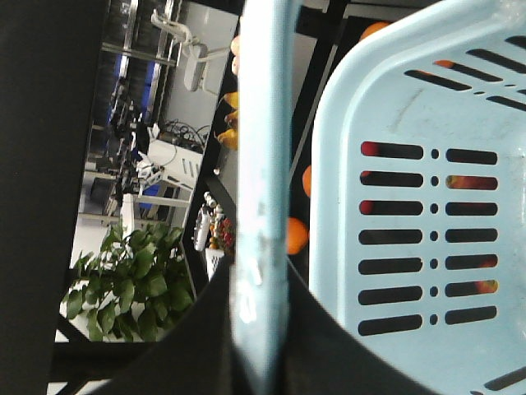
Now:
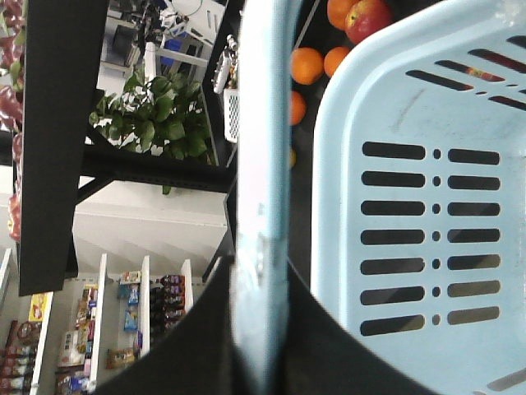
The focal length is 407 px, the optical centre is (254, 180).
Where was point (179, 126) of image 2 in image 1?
[161, 279]
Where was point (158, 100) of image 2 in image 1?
[137, 255]
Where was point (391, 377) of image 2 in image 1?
on the gripper
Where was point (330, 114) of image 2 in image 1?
moved
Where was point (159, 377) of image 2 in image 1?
on the gripper
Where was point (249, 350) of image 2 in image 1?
moved
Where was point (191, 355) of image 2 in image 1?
on the gripper
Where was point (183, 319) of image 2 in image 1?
on the gripper
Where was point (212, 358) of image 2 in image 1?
on the gripper
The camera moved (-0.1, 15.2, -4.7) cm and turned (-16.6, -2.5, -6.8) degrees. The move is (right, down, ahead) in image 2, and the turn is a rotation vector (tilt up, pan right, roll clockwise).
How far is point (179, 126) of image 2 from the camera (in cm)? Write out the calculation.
Same point in image 1: (161, 279)
Lens distortion: small
Without the rotation = (161, 279) rotated by (16.6, 2.5, 6.8) degrees = (178, 149)
Parallax in y = 149 - 126 = 23 px
Pixels from centre = 149 - 180 = -31 px
Depth = (focal length * move down - pixels from centre * move ahead) / parallax = (407 * 15.2 - (-31) * (-4.7)) / 23 = (6186.4 - 145.7) / 23 = 6040.7 / 23 = 262.6 cm
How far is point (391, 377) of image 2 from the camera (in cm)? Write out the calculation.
Same point in image 1: it moves with the camera, so can't triangulate
Depth ~ 6.3 cm
